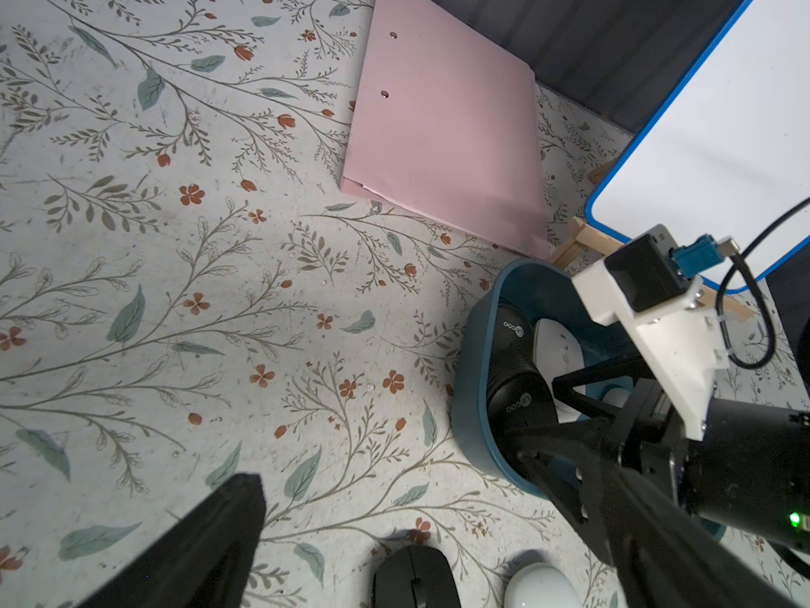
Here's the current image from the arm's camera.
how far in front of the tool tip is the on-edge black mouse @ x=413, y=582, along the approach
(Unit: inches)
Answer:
For the fingertips to be even with the on-edge black mouse @ x=413, y=582, the arm must advance 2.2 inches.
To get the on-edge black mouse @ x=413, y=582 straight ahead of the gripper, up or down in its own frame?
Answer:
To aim directly at the on-edge black mouse @ x=413, y=582, the end effector must shift, in its own frame, down.
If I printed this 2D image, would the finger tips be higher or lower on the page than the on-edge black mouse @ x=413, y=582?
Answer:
In the 2D image, the finger tips appear higher than the on-edge black mouse @ x=413, y=582.
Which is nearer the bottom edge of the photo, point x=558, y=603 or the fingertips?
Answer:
Point x=558, y=603 is closer to the bottom edge than the fingertips.
